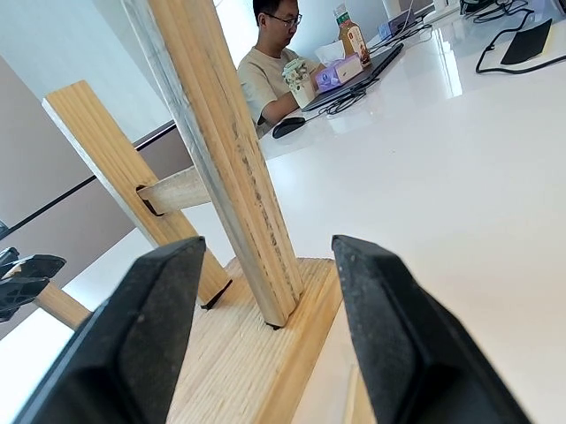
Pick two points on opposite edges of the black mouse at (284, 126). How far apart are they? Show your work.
Real size ~ 10.2 cm
Edges: (272, 133), (303, 117)
Size in the image = sqrt((303 - 272)**2 + (133 - 117)**2) = 35 px
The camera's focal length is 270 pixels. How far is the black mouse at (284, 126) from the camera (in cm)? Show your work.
Depth = focal length * real size / size in the image = 270 * 10.2 / 35 = 78.7 cm
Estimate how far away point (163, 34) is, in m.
0.105
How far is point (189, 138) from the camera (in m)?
0.129
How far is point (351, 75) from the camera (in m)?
0.829
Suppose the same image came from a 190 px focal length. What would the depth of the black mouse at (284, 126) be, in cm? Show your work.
Depth = focal length * real size / size in the image = 190 * 10.2 / 35 = 55.4 cm
